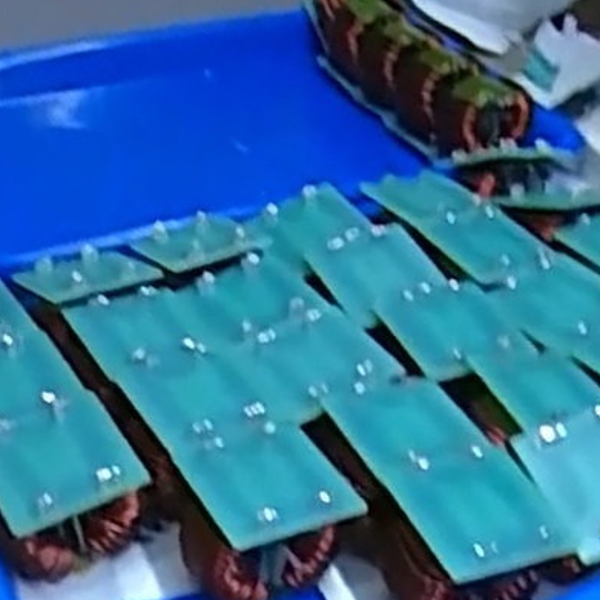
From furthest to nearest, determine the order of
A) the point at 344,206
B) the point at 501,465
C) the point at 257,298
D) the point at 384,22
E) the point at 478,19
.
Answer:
the point at 478,19
the point at 384,22
the point at 344,206
the point at 257,298
the point at 501,465

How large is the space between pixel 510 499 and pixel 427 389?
0.208ft

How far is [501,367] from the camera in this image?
1.308ft

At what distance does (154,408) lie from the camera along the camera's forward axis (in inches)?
14.63

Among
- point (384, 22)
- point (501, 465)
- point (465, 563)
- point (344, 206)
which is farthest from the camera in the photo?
point (384, 22)

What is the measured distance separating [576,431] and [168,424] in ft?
0.440

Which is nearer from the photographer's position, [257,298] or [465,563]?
[465,563]

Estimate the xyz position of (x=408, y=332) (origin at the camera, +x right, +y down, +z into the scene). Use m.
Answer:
(0.041, 0.013, 0.420)

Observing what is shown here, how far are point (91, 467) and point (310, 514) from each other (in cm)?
7.1

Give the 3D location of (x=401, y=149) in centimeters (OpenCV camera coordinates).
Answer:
(5.9, -8.6, 65.7)

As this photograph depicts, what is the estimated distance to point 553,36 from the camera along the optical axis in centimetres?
78.4

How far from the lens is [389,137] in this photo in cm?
67.0

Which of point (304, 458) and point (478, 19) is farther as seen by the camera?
point (478, 19)

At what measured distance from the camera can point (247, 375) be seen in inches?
15.45

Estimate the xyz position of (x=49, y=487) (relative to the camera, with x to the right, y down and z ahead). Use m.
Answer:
(-0.078, 0.058, 0.341)

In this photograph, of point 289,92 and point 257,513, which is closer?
point 257,513

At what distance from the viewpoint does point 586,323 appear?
1.375 feet

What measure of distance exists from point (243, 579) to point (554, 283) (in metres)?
0.190

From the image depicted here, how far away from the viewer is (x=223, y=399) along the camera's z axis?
14.91 inches

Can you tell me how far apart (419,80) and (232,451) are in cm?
35.5

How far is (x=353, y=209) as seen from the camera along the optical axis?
490 mm

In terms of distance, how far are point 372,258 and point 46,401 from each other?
0.152 meters

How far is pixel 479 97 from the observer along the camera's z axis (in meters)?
0.608
